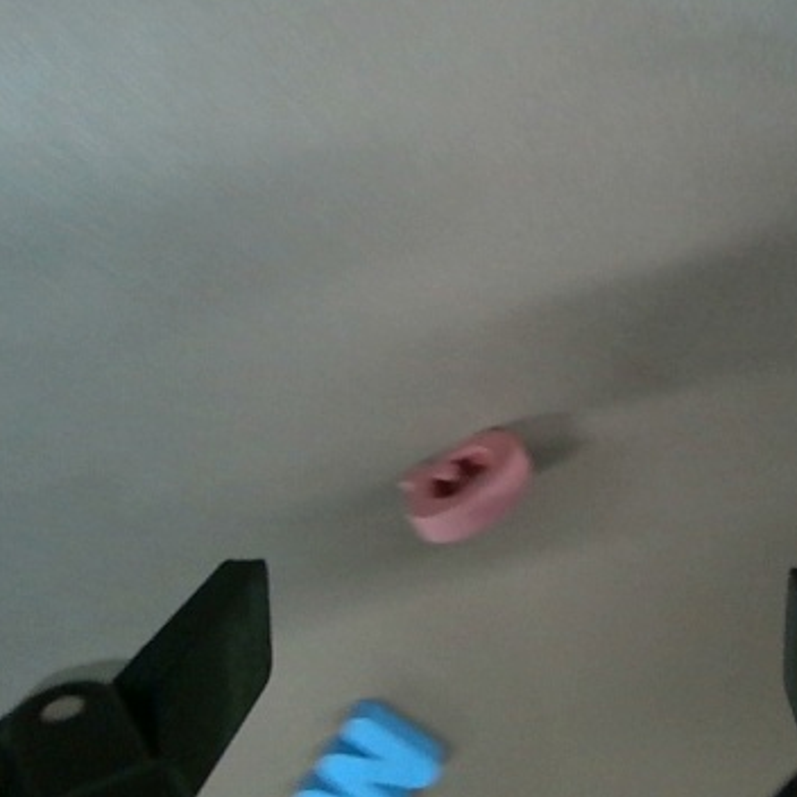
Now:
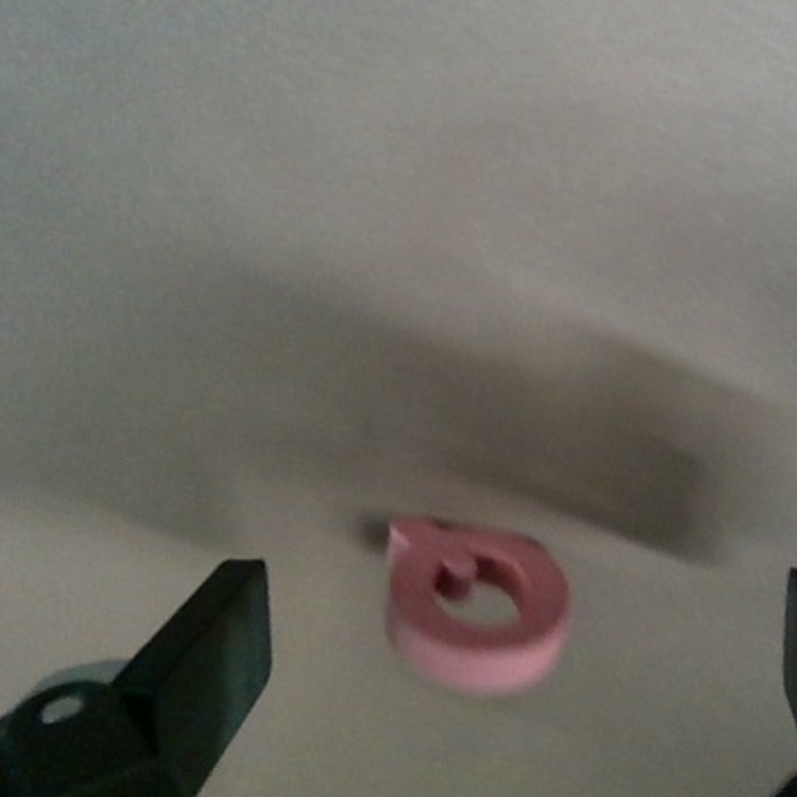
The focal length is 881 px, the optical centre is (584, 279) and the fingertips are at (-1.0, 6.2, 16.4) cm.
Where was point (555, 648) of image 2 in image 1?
[518, 472]
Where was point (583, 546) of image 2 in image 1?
[529, 411]
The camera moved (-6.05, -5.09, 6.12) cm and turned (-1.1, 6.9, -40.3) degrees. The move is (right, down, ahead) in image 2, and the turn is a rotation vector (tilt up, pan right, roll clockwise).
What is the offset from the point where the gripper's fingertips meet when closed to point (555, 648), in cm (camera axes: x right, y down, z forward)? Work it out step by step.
In image 1: (518, 472)
Lens distortion: small
With the camera's turn undone = (518, 472) rotated by (1.1, -6.9, 40.3) degrees = (312, 334)
Parallax in y = 334 − 648 = -314 px
Pixels from centre = 334 − 279 = 55 px
Depth = (focal length × move down − pixels from centre × move ahead) / parallax = (881 × (-5.09) − 55 × 6.12) / (-314) = (-4484.29 − 336.6) / (-314) = -4820.89 / (-314) = 15.4 cm
Right of the camera = (x − centre x) × depth / focal length = (555 − 584) × 15.4 / 881 = -0.5 cm
Down from the camera = (y − centre y) × depth / focal length = (648 − 279) × 15.4 / 881 = 6.5 cm
From the fingertips = (right, down, depth) − fingertips = (-0.5, 6.5, 15.4) − (-1.0, 6.2, 16.4) = (0.5, 0.3, -1.0) cm
Between the fingers? yes
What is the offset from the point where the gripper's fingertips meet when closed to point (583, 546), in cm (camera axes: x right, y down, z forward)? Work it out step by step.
In image 1: (529, 411)
Lens distortion: small
With the camera's turn undone = (529, 411) rotated by (1.1, -6.9, 40.3) degrees = (362, 293)
Parallax in y = 293 − 546 = -253 px
Pixels from centre = 293 − 279 = 14 px
Depth = (focal length × move down − pixels from centre × move ahead) / parallax = (881 × (-5.09) − 14 × 6.12) / (-253) = (-4484.29 − 85.68) / (-253) = -4569.97 / (-253) = 18.1 cm
Right of the camera = (x − centre x) × depth / focal length = (583 − 584) × 18.1 / 881 = 0.0 cm
Down from the camera = (y − centre y) × depth / focal length = (546 − 279) × 18.1 / 881 = 5.5 cm
From the fingertips = (right, down, depth) − fingertips = (0.0, 5.5, 18.1) − (-1.0, 6.2, 16.4) = (1.0, -0.7, 1.7) cm
Between the fingers? no
